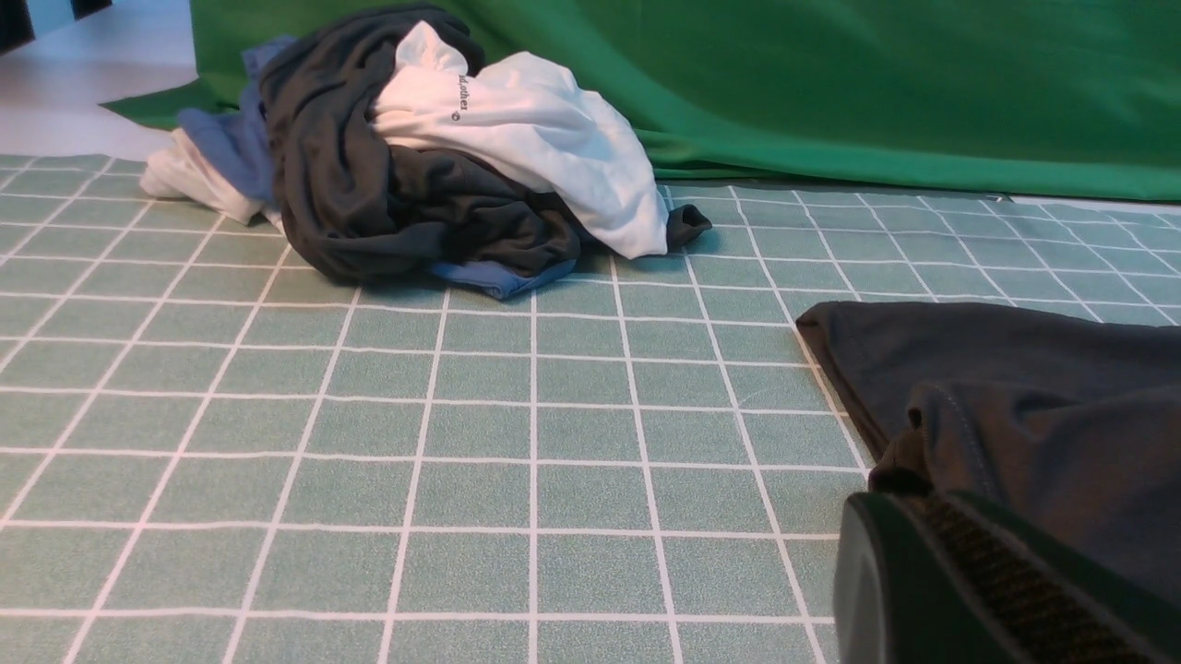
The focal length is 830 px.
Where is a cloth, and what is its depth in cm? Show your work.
Location: (514, 116)
Edges: (395, 66), (658, 193)
Size in pixels = √((658 - 395)² + (193 - 66)²) = 292 px
Actual size ≈ 17.4 cm
Depth = focal length · actual size / size in pixels = 830 · 17.4 / 292 = 49.5 cm
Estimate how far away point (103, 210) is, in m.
0.513
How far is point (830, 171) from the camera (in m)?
0.635
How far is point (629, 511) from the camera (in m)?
0.332
